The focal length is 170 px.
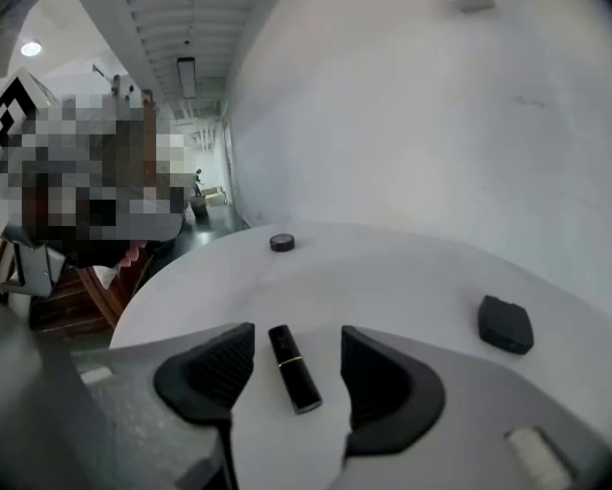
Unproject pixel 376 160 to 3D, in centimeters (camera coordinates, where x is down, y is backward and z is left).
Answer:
(-25.8, -47.8, -21.5)

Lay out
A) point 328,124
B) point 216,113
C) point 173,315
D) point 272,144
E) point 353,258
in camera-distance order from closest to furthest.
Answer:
point 173,315, point 353,258, point 328,124, point 272,144, point 216,113

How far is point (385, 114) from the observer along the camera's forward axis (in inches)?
15.58

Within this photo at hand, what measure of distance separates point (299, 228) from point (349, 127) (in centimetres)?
40.9

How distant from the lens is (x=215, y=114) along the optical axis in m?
3.024

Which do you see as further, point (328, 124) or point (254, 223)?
point (254, 223)

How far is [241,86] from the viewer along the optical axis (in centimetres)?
144.9

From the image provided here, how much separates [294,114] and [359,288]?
0.939 m

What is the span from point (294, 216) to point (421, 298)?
3.102 ft

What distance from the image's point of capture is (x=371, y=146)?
1.558 ft

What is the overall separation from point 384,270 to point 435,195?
265 millimetres

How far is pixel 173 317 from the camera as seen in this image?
18.0 centimetres

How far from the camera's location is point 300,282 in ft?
0.807

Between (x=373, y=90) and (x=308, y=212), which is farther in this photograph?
(x=308, y=212)

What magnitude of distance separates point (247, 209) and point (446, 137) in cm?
239.7

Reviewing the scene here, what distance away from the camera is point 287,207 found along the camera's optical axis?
3.767 feet

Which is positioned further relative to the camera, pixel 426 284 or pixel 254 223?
pixel 254 223

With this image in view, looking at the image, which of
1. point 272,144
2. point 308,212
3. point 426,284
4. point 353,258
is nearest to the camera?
point 426,284

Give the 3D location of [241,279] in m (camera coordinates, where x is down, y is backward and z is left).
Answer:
(0.054, -0.255, 0.099)

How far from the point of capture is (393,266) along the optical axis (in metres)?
0.268

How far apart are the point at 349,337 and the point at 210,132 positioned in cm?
463.4

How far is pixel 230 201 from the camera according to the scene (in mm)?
3915

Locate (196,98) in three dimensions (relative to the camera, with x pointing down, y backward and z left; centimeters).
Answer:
(-261.1, -216.3, 191.0)
